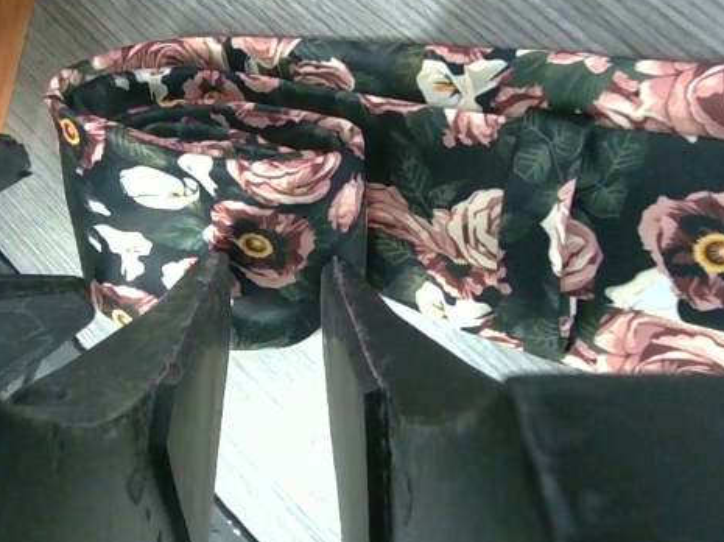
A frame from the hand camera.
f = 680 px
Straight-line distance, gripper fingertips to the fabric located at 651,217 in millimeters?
About 75 mm.
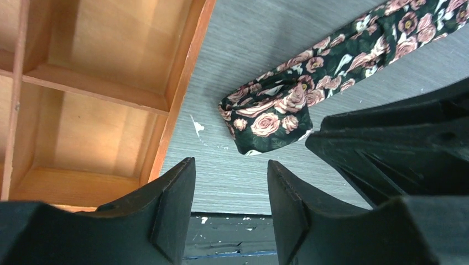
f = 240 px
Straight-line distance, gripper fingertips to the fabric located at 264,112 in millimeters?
About 62 mm.
